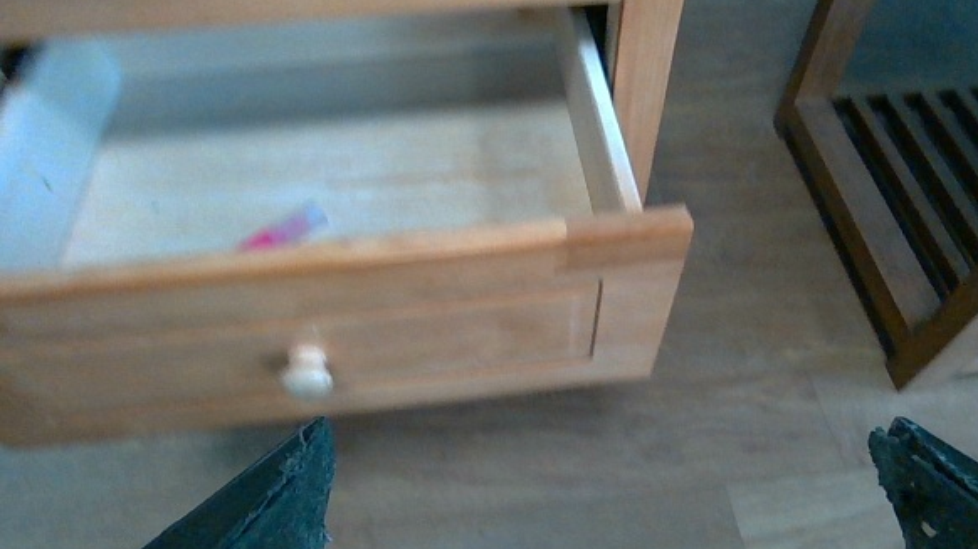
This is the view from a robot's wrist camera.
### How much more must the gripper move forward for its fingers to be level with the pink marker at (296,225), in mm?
Looks like 279 mm.

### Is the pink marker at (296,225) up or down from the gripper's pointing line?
Shift down.

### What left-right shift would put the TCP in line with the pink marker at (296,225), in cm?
Roughly 15.1 cm to the left.

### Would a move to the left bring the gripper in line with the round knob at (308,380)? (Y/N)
Y

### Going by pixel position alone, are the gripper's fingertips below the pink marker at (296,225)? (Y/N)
Y.

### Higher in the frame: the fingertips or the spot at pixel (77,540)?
The fingertips are higher in the frame.

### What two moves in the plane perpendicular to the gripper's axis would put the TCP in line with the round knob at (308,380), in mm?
Move the gripper 125 mm to the left and 141 mm down.

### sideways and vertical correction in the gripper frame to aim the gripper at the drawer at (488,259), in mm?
To center the drawer at (488,259) on the tool axis, the gripper moves 31 mm to the left and 71 mm down.

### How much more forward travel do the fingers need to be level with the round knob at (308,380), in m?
0.191 m along the approach axis.

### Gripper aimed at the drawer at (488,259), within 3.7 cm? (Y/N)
N

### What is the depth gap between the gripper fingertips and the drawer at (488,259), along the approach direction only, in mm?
Roughly 189 mm ahead of the tips.

